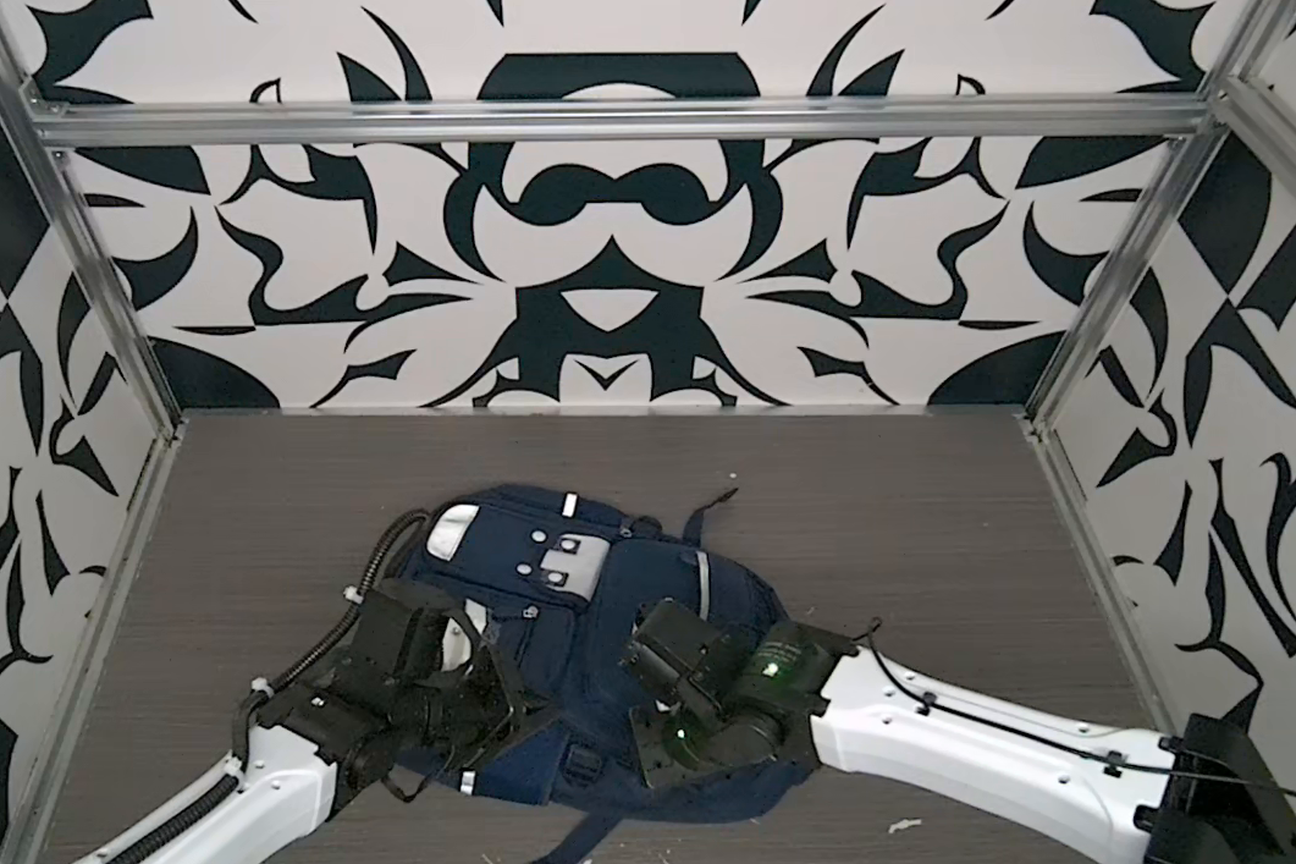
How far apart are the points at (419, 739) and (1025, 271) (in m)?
0.927
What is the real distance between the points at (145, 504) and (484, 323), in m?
0.505
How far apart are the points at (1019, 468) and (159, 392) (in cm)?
115.0
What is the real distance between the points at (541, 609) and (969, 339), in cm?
69.7
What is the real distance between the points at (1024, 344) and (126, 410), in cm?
119.2
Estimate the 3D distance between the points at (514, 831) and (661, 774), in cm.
22.7
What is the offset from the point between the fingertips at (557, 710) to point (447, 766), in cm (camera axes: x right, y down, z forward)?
-9.1, 3.5, -5.4
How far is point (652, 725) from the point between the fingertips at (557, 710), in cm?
11.5
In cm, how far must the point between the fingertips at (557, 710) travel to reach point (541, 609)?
12.5
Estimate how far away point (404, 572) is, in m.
0.938
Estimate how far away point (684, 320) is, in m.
1.182
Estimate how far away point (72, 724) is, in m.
1.011
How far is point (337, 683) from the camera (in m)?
0.664
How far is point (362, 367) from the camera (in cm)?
122.9
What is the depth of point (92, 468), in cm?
111.8
